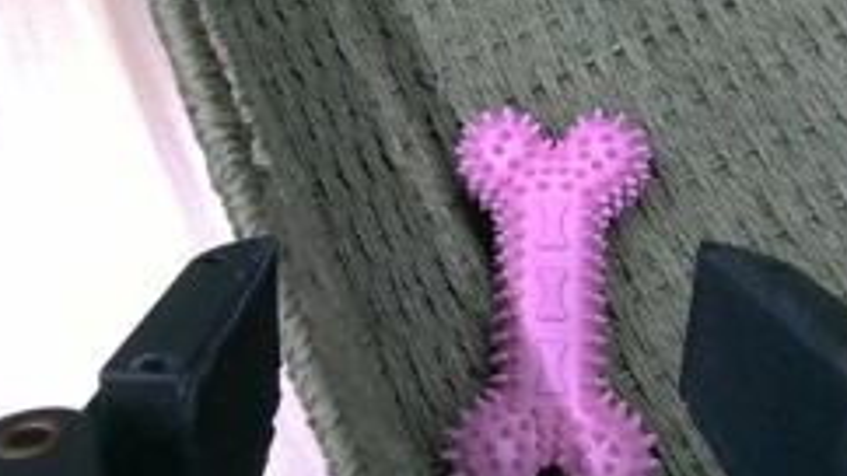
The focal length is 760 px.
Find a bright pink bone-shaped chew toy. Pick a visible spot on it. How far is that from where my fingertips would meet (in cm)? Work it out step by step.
Where the fingertips would meet: pixel (468, 278), depth ≈ 11.2 cm
Bright pink bone-shaped chew toy: pixel (547, 418), depth ≈ 20.6 cm
Forward = object depth - fingertip depth = 20.6 - 11.2 = 9.4 cm
Right of the fingertips ≈ 2.9 cm
Down from the fingertips ≈ 4.3 cm
Total distance = √(forward² + right² + down²) = √(9.4² + 2.9² + 4.3²) = 10.7 cm
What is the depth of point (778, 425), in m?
0.080
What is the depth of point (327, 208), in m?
0.261
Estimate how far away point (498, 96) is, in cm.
26.3
